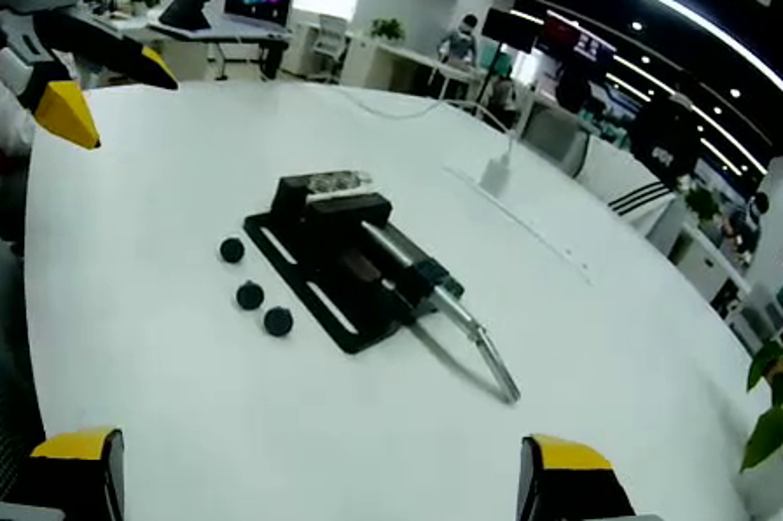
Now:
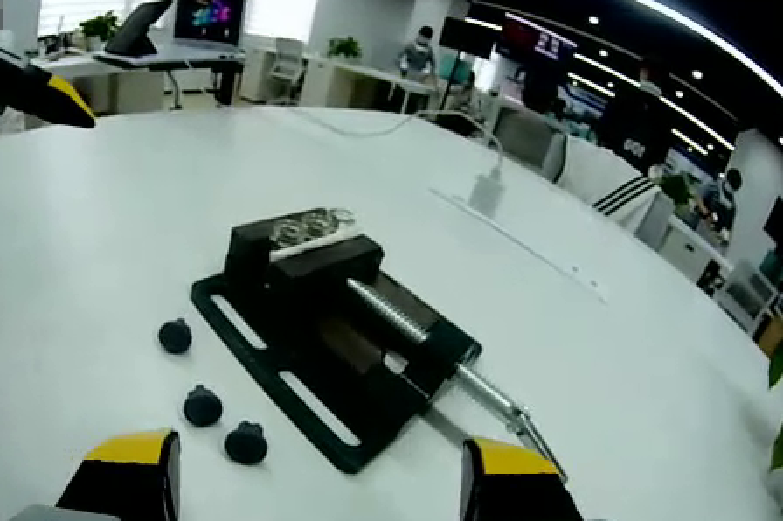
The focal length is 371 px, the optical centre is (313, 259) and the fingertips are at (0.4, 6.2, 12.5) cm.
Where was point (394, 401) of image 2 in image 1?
[385, 305]
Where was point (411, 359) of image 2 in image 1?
[402, 280]
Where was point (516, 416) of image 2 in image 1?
[475, 329]
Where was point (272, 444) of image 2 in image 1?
[296, 323]
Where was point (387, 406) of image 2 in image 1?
[380, 312]
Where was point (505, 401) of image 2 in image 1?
[468, 316]
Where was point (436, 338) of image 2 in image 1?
[422, 268]
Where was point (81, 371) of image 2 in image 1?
[157, 269]
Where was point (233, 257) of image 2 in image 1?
[278, 199]
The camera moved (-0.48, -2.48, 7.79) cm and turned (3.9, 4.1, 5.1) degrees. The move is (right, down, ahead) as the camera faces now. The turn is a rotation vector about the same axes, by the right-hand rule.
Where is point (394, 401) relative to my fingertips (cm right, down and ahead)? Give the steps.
Same point in image 1: (385, 305)
Lens distortion: too large to triangulate
Depth ≈ 16.5 cm
Right of the camera ≈ 3.8 cm
Down from the camera ≈ 6.7 cm
Offset = (right, down, depth) - fingertips = (3.8, 6.7, 16.5) - (0.4, 6.2, 12.5) = (3.4, 0.5, 4.0) cm
Between the fingers? no
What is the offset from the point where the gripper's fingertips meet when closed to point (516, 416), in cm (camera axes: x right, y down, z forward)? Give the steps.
Same point in image 1: (475, 329)
Lens distortion: too large to triangulate
Depth ≈ 15.1 cm
Right of the camera ≈ 9.9 cm
Down from the camera ≈ 7.7 cm
Offset = (right, down, depth) - fingertips = (9.9, 7.7, 15.1) - (0.4, 6.2, 12.5) = (9.5, 1.5, 2.6) cm
Between the fingers? no
